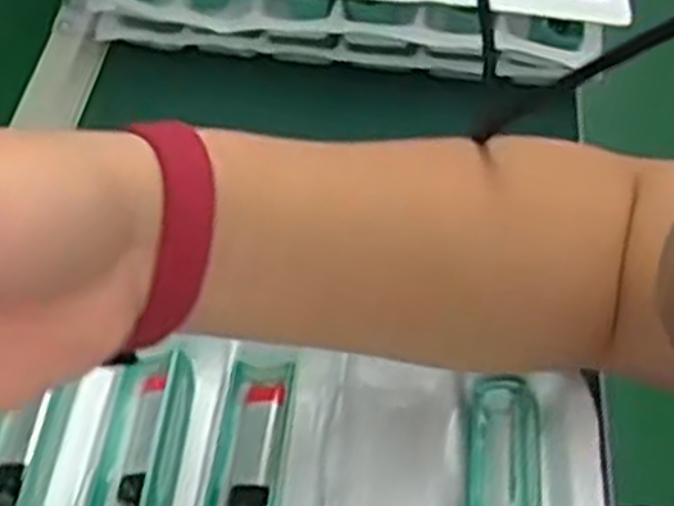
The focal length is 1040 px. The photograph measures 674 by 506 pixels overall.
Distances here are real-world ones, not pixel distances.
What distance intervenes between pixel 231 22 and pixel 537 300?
0.297 metres

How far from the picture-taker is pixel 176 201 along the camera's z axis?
0.962 ft

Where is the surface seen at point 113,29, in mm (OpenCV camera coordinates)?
(-139, -139, 631)

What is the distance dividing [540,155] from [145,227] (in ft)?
0.597

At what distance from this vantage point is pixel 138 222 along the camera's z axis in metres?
0.283

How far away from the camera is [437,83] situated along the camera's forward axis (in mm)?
653

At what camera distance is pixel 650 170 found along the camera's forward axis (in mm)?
433

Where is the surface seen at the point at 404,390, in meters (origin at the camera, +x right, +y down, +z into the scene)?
(0.030, 0.060, 0.470)

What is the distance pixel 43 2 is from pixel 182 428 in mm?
451

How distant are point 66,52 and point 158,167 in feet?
1.330

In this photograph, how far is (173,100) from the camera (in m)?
0.682

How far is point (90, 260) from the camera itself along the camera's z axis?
0.910ft

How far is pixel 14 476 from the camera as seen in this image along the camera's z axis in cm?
42.5

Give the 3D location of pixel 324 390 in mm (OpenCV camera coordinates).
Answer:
(-6, 60, 467)

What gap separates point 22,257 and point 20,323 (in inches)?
0.84

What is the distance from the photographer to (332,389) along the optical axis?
467mm

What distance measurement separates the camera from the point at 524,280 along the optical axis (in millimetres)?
396
